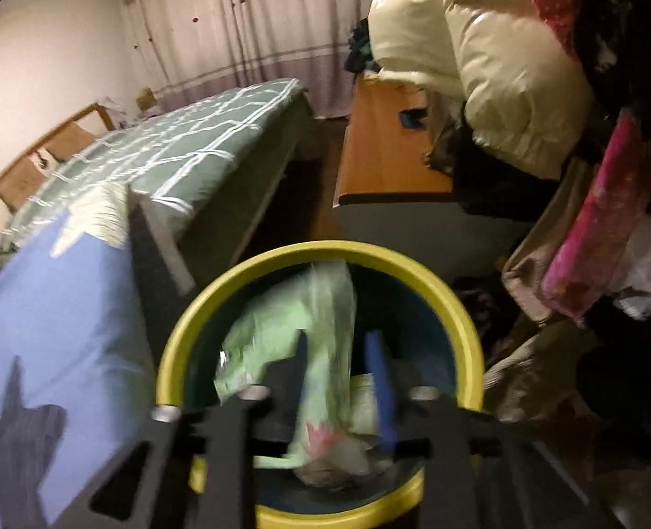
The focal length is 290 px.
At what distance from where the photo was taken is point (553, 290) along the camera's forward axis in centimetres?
17.0

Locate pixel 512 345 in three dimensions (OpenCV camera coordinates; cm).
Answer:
(34.6, 15.1, 43.8)

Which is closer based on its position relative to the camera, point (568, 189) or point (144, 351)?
point (568, 189)

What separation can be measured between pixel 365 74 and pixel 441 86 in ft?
5.57

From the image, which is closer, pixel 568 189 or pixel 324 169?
pixel 568 189

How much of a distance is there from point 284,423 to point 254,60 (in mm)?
3096

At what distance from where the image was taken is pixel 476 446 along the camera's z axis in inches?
2.30

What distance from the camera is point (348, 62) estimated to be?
1.85 meters

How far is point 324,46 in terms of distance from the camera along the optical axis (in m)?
2.12

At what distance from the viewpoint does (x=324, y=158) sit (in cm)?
215.5

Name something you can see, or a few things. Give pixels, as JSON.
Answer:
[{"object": "limp green wrapper", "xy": [326, 318]}]

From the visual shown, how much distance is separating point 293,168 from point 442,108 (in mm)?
1761

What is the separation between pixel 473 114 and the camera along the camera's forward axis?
0.588 ft

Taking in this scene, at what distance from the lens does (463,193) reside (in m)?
0.34

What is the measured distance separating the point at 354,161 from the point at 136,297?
56.0cm

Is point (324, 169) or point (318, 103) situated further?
point (318, 103)

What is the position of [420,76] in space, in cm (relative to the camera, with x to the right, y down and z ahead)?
(9.0, -18.3, 22.4)

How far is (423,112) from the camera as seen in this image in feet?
2.56
